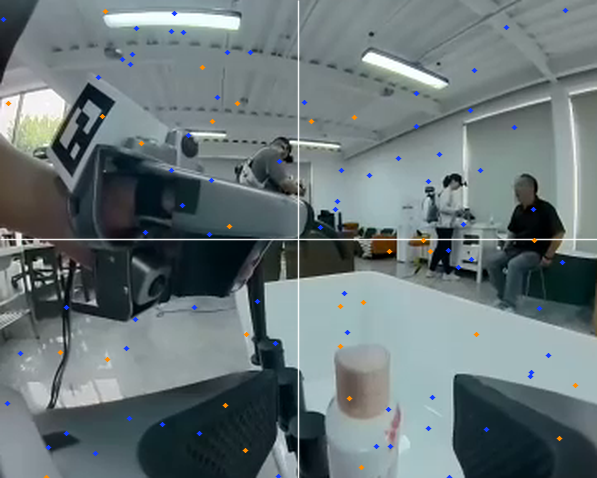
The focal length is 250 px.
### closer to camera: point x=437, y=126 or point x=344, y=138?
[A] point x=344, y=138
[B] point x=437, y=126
[B] point x=437, y=126

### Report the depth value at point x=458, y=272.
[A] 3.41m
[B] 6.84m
[A] 3.41m

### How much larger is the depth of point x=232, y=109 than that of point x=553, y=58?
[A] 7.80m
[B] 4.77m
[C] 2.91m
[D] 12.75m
[C] 2.91m

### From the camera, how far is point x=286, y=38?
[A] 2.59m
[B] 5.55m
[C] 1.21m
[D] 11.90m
[A] 2.59m

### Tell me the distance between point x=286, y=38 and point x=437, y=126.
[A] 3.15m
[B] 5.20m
[A] 3.15m

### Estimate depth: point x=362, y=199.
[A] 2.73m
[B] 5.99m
[B] 5.99m

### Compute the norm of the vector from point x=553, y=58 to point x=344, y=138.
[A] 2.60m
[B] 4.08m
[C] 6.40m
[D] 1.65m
[B] 4.08m

